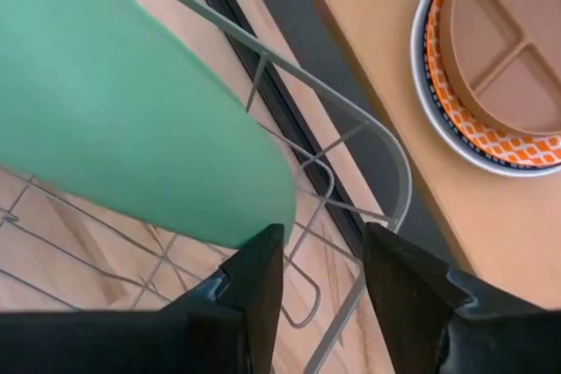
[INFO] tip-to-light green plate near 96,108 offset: left: 49 mm; up: 47 mm; back: 28 mm
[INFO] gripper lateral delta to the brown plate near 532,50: right: 212 mm
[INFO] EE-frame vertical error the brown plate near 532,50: up: 63 mm
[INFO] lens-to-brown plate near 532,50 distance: 311 mm
